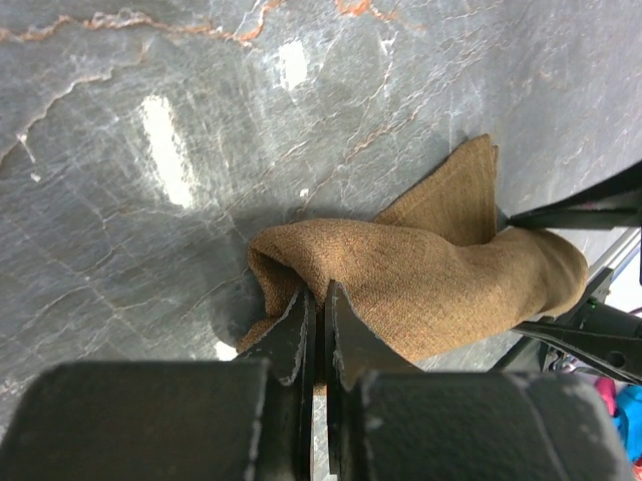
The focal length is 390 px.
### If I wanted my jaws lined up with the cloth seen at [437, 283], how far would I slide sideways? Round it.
0.05 m right.

